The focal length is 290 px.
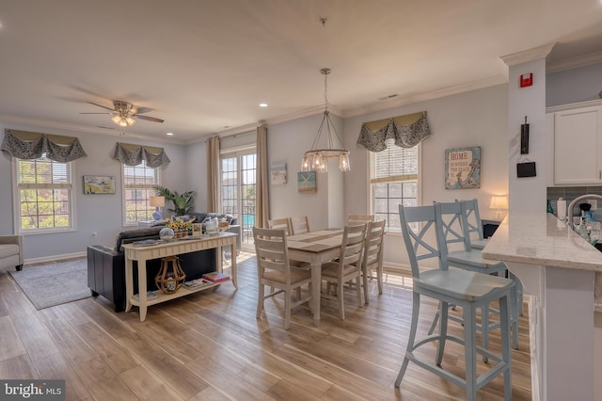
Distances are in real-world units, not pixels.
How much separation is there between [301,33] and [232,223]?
3.98 m

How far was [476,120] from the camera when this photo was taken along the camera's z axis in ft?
13.4

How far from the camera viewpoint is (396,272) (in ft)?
15.3

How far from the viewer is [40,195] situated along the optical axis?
5875mm

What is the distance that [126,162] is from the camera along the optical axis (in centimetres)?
689

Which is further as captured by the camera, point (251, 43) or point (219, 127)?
point (219, 127)

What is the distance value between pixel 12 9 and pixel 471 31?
3.98 metres

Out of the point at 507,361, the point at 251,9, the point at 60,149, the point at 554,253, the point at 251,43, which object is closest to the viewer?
the point at 554,253

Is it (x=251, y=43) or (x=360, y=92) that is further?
(x=360, y=92)

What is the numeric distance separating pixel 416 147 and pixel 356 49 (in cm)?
219

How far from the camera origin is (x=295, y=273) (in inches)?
119

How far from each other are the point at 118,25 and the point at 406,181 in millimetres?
4242

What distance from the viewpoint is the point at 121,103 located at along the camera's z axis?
14.9 feet

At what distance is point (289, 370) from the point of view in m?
2.15

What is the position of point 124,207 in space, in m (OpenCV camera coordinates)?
(-4.27, 0.17, 6.96)

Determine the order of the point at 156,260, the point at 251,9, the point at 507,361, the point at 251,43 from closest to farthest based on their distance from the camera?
1. the point at 507,361
2. the point at 251,9
3. the point at 251,43
4. the point at 156,260

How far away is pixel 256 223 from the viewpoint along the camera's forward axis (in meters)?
6.32

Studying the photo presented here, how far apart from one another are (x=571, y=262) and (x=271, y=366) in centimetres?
201

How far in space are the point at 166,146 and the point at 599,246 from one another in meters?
8.42

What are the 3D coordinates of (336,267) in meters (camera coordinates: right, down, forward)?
(0.40, 0.77, 3.27)

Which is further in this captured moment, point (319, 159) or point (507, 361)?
point (319, 159)

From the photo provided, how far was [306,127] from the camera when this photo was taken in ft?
17.8

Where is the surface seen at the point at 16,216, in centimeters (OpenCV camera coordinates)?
(-548, 32, 553)
